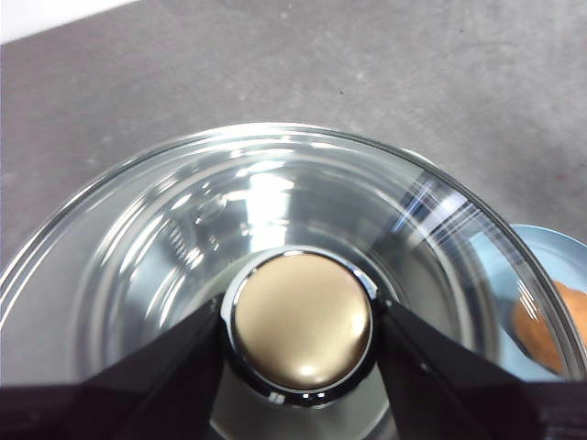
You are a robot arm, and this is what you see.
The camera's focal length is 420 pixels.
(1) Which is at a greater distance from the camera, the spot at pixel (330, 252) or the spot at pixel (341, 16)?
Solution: spot at pixel (341, 16)
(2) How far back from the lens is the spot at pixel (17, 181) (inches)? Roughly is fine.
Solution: 17
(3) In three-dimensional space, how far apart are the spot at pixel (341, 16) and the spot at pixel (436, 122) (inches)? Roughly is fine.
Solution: 9
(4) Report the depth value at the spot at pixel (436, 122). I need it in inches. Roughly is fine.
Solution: 20
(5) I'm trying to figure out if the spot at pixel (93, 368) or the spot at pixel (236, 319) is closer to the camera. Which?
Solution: spot at pixel (236, 319)
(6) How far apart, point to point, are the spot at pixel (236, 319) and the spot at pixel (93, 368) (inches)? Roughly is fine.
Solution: 4
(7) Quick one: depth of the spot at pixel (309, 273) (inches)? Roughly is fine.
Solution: 4
